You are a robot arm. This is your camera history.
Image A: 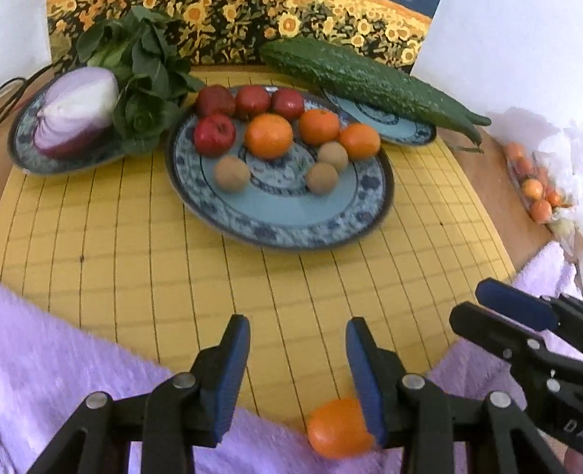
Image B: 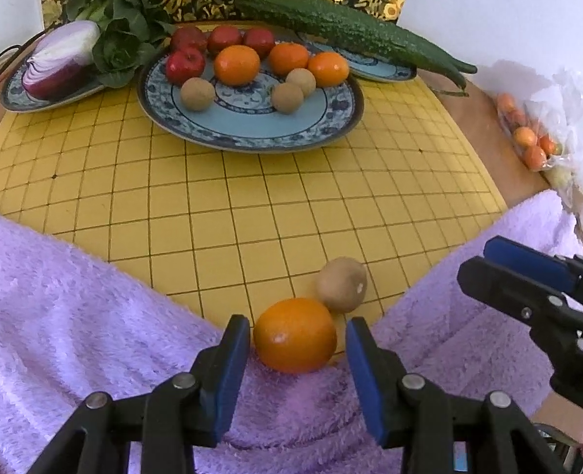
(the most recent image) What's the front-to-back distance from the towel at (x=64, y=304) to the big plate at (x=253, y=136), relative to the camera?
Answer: 78 millimetres.
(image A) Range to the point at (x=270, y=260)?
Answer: 187 millimetres.
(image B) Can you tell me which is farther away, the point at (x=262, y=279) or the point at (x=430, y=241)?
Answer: The point at (x=430, y=241).
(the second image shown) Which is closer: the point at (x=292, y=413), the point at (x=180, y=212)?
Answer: The point at (x=292, y=413).
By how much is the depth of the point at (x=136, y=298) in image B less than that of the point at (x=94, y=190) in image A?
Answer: 56 millimetres.
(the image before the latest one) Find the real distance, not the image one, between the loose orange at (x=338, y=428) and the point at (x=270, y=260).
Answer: 108 millimetres.
